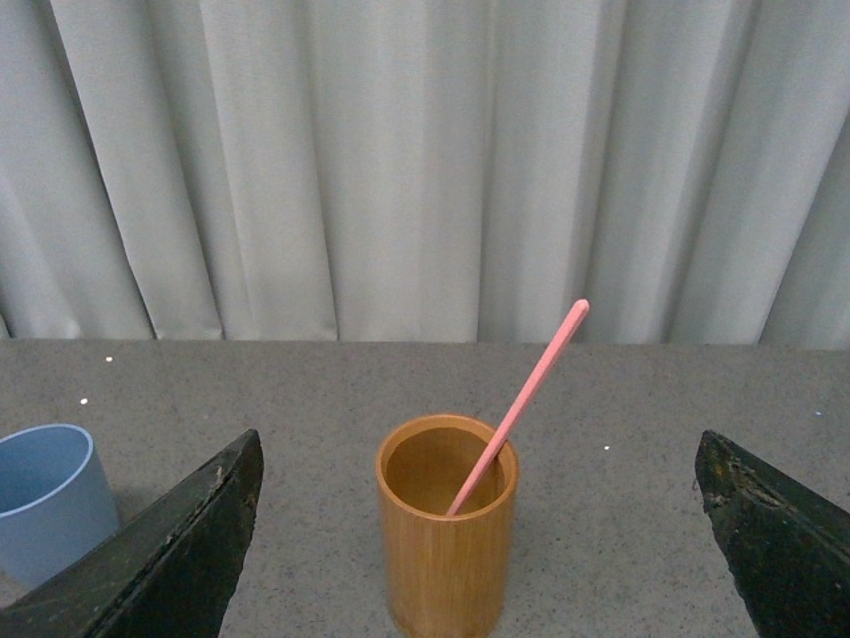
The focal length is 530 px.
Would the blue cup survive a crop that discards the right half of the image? Yes
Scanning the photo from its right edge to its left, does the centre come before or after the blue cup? Before
